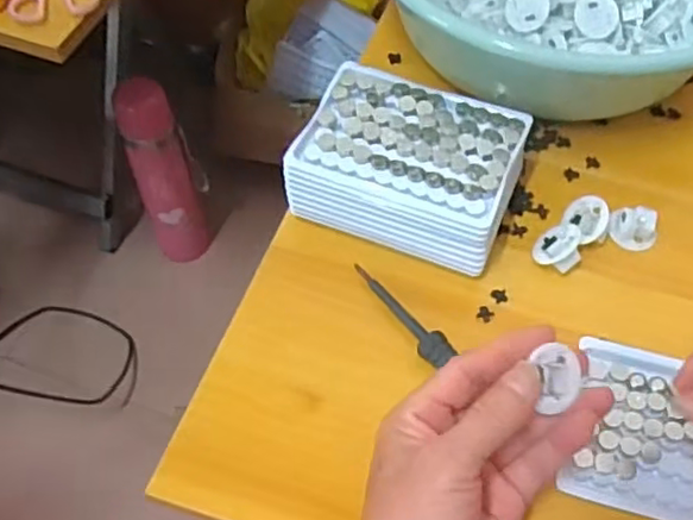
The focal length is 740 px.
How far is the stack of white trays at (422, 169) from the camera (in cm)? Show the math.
Edge pixels: (298, 135), (508, 207)
Real span: about 14.1 cm
Apparent span = sqrt((508 - 298)^2 + (207 - 135)^2) = 222 px
Distance from the camera = focal length * real span / apparent span = 740 * 14.1 / 222 = 47.0 cm
